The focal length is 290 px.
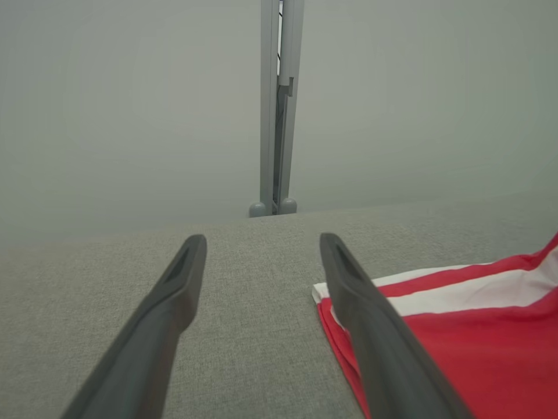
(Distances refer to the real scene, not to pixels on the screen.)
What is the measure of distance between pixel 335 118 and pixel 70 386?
1.975 ft

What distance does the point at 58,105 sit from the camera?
484 millimetres

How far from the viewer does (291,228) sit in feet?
1.154

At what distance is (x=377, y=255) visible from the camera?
0.295 metres

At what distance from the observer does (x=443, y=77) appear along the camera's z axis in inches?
24.30

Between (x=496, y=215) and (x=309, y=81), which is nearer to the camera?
(x=496, y=215)

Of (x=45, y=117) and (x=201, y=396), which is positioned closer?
(x=201, y=396)

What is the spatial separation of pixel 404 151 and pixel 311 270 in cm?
53.2

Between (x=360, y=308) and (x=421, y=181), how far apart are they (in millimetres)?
758

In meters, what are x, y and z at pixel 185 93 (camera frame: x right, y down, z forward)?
(-0.170, -0.212, 0.524)

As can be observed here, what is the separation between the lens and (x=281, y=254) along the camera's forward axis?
0.297 m

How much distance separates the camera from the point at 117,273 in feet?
0.876

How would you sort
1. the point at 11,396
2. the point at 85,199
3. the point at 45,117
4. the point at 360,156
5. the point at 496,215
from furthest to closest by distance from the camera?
the point at 360,156 > the point at 85,199 > the point at 45,117 > the point at 496,215 > the point at 11,396

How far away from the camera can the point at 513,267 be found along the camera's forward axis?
25.3 cm

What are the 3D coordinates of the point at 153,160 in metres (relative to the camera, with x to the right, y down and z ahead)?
(-0.253, -0.098, 0.570)

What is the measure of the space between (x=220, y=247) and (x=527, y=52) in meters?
0.780

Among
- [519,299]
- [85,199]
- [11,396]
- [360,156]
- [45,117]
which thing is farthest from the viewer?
[360,156]

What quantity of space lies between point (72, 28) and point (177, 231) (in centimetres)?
38.7

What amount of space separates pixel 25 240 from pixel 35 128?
256 millimetres

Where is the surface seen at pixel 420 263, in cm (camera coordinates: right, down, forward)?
(14.0, 5.4, 28.3)

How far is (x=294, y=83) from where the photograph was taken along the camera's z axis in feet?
1.862

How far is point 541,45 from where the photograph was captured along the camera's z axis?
24.39 inches

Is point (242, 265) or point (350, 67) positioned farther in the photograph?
point (350, 67)
